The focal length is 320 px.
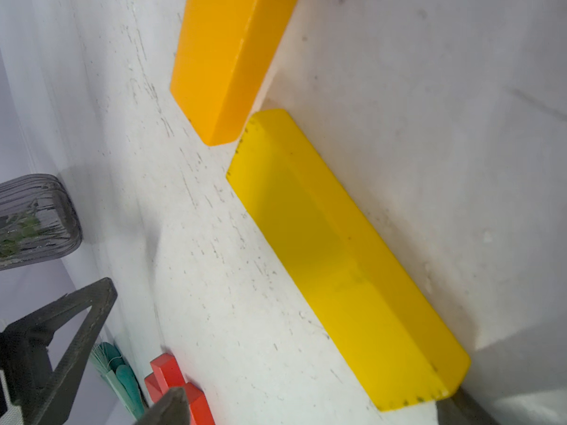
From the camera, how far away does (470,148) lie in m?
0.068

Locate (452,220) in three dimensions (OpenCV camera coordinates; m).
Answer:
(0.042, 0.002, 0.076)

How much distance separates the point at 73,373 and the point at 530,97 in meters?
0.236

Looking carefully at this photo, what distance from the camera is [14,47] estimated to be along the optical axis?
379 millimetres

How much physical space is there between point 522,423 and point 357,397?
6.0cm

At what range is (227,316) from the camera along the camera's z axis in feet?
0.618

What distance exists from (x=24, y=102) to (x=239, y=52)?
0.483 metres

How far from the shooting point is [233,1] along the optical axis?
0.291ft

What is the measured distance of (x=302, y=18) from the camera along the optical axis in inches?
3.60

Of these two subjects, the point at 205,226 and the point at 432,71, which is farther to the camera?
the point at 205,226

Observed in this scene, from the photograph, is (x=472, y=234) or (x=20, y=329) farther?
(x=20, y=329)

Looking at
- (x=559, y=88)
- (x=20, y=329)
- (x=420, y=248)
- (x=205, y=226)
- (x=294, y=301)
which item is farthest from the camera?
(x=20, y=329)

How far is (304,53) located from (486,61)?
50 millimetres

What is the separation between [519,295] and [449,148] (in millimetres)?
36

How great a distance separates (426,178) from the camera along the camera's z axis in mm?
77

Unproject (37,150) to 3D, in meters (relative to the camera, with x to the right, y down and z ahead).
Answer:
(-0.346, -0.081, 0.485)

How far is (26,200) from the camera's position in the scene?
416 millimetres

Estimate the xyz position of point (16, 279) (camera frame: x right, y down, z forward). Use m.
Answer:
(-0.535, 0.129, 0.686)

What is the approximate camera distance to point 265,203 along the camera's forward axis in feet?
0.346

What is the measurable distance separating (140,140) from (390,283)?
174mm

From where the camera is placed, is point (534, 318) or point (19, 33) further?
point (19, 33)

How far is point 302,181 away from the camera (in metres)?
0.091

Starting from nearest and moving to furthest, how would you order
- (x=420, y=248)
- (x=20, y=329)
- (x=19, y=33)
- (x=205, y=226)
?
(x=420, y=248) < (x=205, y=226) < (x=20, y=329) < (x=19, y=33)
